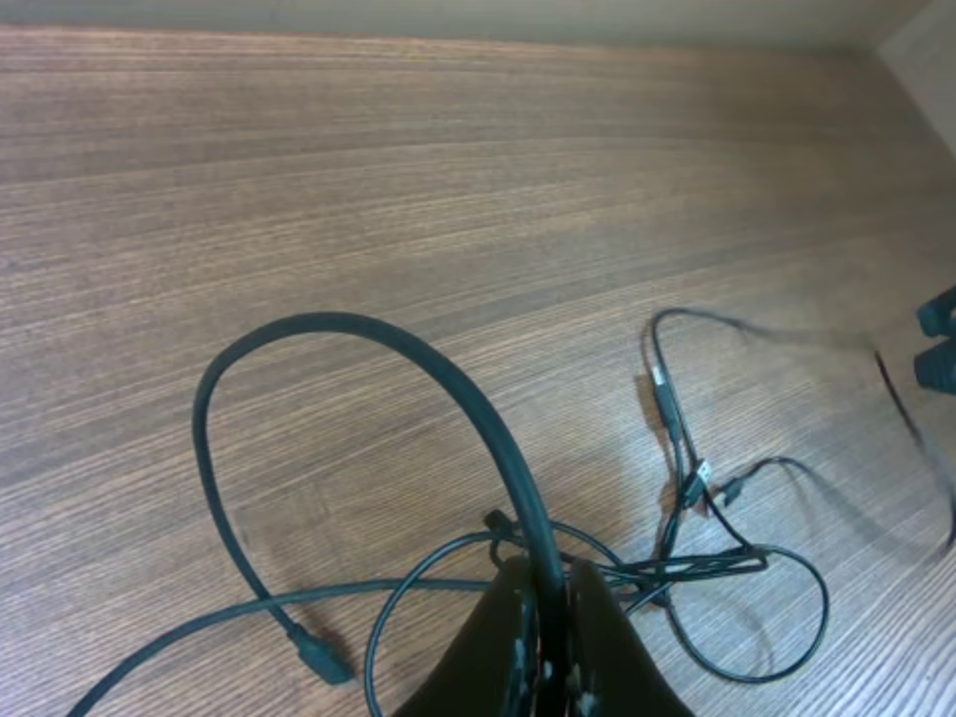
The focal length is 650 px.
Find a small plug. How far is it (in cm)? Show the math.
Location: (319, 656)
Opposite edges: (294, 632), (345, 682)
Size in pixels = √((345 − 294)² + (682 − 632)²) = 71 px
Physical size ≈ 3.1 cm
Distance = focal length × physical size / size in pixels = 650 × 3.1 / 71 = 28.4 cm
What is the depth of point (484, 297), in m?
0.40
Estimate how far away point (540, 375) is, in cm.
39.1
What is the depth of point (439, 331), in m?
0.37
